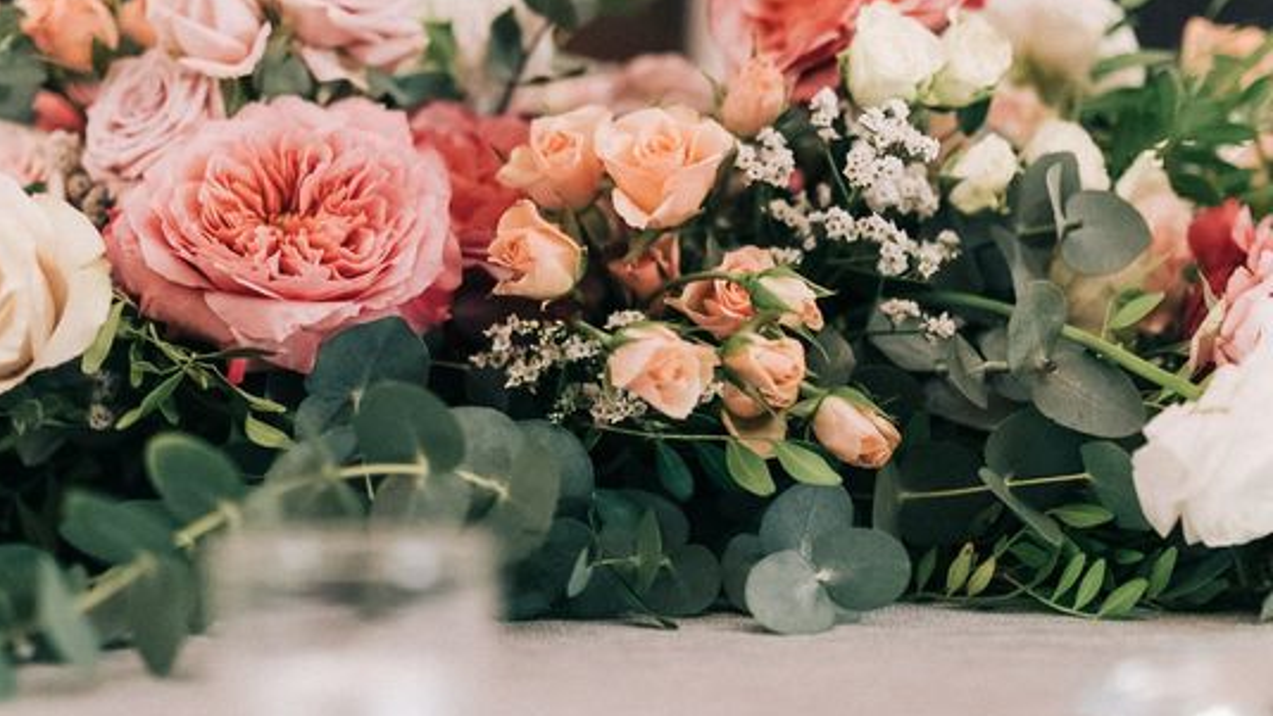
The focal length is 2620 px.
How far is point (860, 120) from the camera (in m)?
0.783
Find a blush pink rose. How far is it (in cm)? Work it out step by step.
Position in the image: (289, 229)
Edges: (110, 250), (448, 210)
Size in pixels = sqrt((448 - 110)^2 + (250 - 210)^2) = 340 px
True size: about 9.8 cm
Distance = focal length * true size / size in pixels = 2620 * 9.8 / 340 = 75.5 cm
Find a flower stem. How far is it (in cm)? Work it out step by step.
Position in the image: (1086, 343)
Edges: (931, 293), (1202, 391)
Size in pixels = sqrt((1202 - 931)^2 + (391 - 293)^2) = 288 px
True size: about 8.4 cm
Distance = focal length * true size / size in pixels = 2620 * 8.4 / 288 = 76.4 cm
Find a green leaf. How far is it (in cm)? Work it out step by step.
Position in the image: (360, 367)
Edges: (298, 415), (415, 334)
Size in pixels = sqrt((415 - 298)^2 + (415 - 334)^2) = 142 px
True size: about 4.0 cm
Distance = focal length * true size / size in pixels = 2620 * 4.0 / 142 = 73.8 cm
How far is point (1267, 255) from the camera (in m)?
0.777
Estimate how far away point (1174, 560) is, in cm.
77.0
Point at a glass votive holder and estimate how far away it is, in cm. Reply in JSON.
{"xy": [358, 655], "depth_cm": 56.8}
